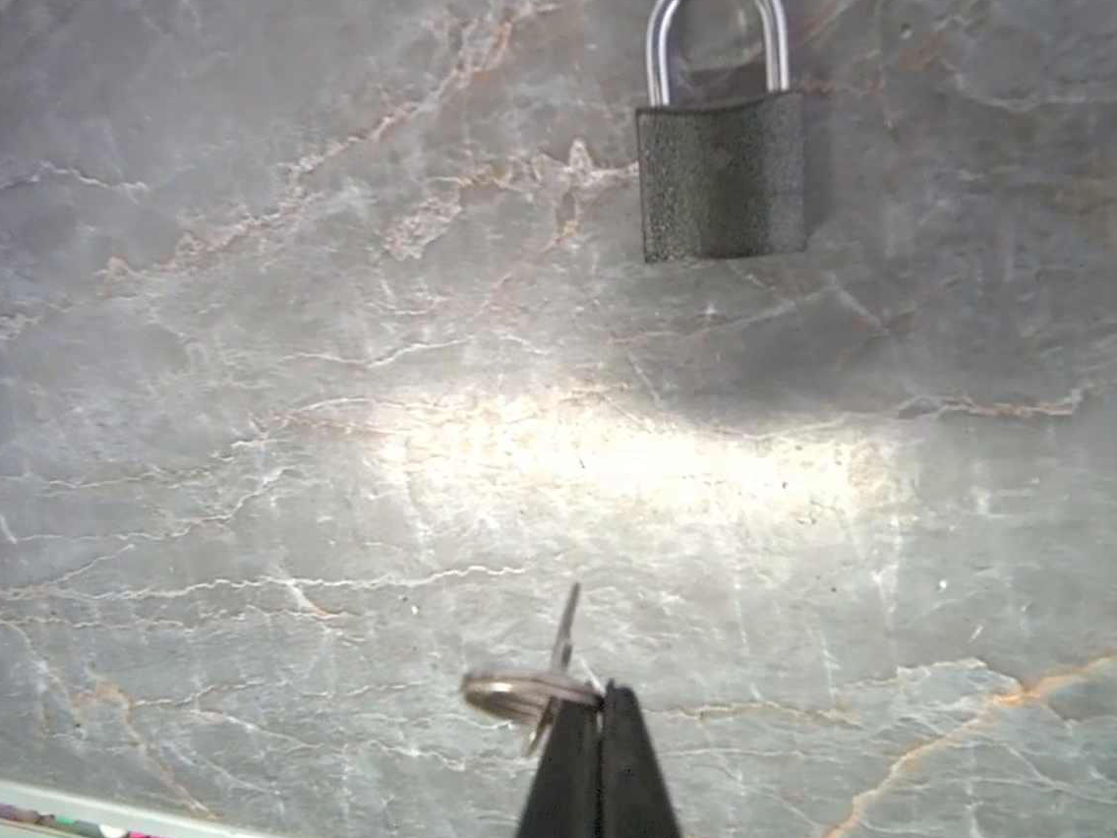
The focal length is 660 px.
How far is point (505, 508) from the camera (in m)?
0.17
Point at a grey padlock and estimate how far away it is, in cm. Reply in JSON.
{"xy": [718, 155], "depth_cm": 12.3}
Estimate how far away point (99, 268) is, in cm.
17.3
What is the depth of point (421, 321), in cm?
15.8
